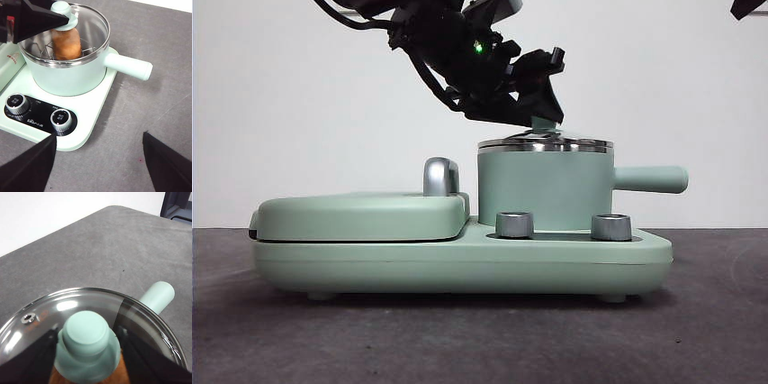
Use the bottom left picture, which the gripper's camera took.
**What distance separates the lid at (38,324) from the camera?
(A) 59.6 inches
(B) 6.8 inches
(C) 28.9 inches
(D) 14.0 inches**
B

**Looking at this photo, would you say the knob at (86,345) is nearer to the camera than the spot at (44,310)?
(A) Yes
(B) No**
A

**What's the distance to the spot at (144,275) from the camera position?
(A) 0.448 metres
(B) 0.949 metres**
A

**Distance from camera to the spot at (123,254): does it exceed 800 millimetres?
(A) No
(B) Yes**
A

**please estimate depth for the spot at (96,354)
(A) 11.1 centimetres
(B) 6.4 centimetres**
A

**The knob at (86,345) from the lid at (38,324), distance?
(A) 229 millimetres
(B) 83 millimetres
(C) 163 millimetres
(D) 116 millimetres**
B

